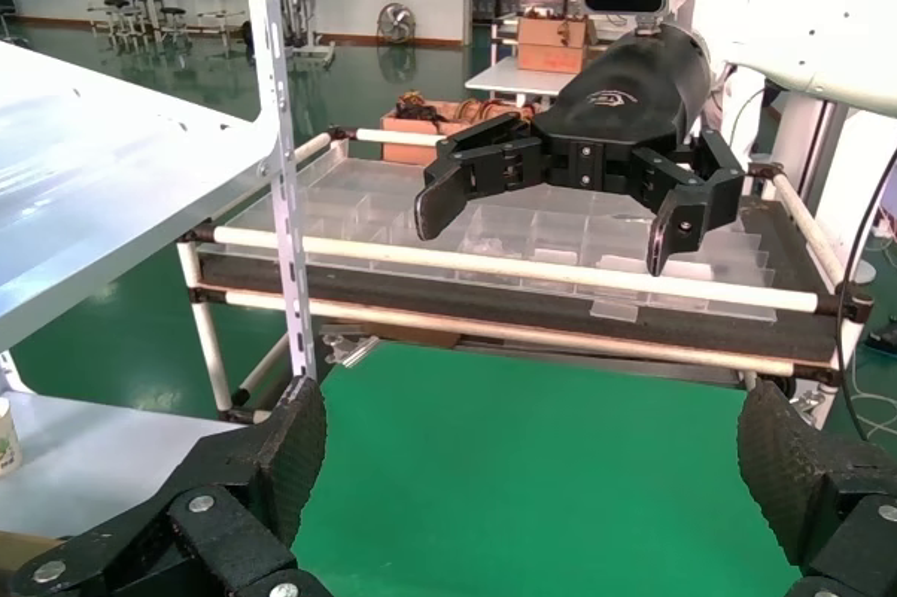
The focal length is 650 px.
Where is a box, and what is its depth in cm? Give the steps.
Position in the image: (553, 40)
Edge pixels: (519, 46), (589, 46)
Apparent size = 589 - 519 = 70 px
True size ~ 45.6 cm
Depth = focal length * true size / apparent size = 650 * 45.6 / 70 = 423.4 cm
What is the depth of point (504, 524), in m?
0.62
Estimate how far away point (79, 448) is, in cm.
85.2
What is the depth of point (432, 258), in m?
1.03
